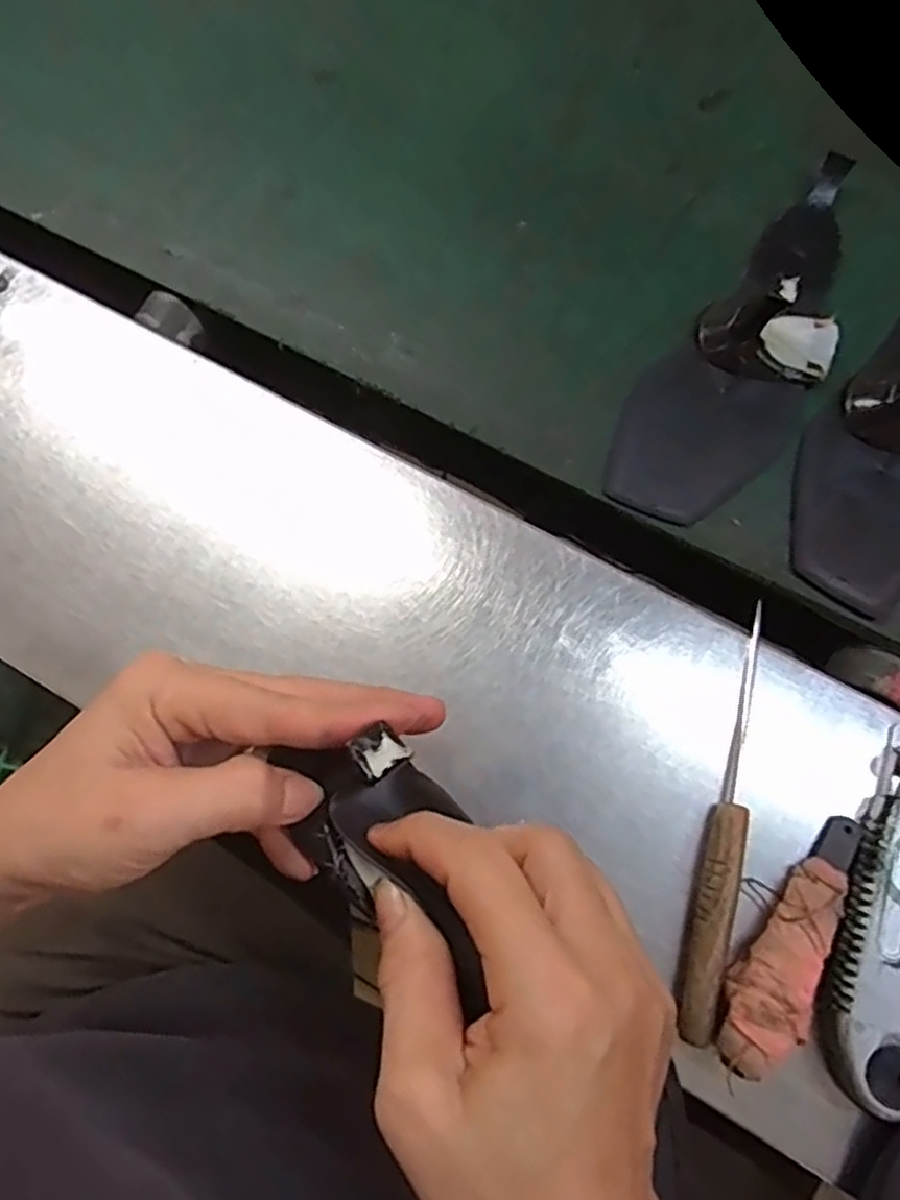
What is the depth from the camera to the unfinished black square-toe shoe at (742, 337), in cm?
41.3
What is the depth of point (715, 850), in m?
0.336
